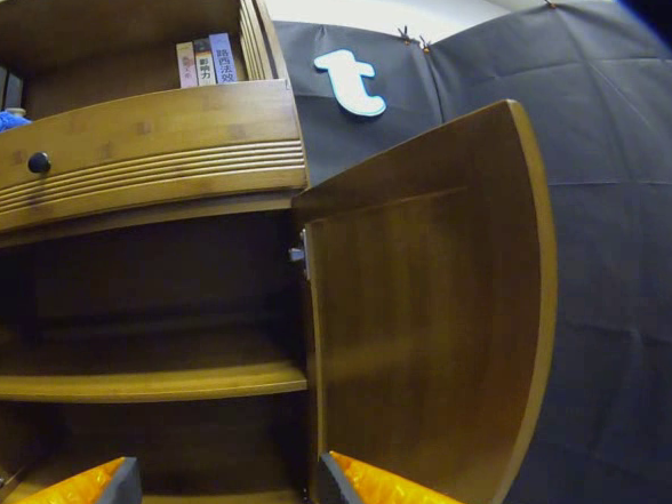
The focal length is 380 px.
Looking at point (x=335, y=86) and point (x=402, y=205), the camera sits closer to point (x=402, y=205).
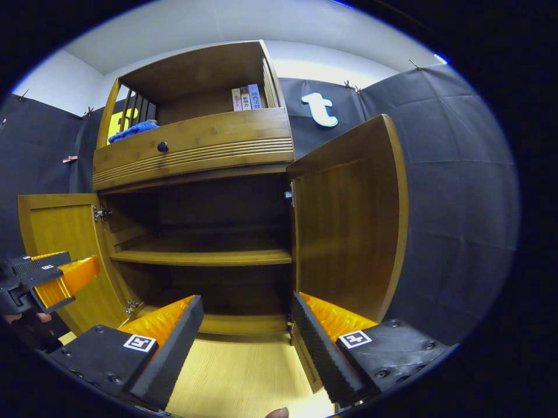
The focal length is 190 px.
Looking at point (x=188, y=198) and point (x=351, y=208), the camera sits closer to point (x=351, y=208).
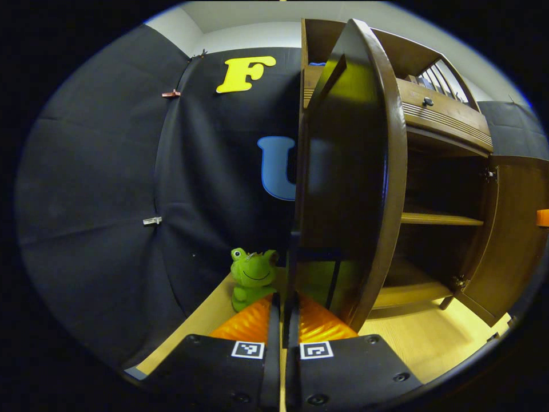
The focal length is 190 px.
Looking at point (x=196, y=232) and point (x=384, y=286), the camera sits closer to point (x=384, y=286).
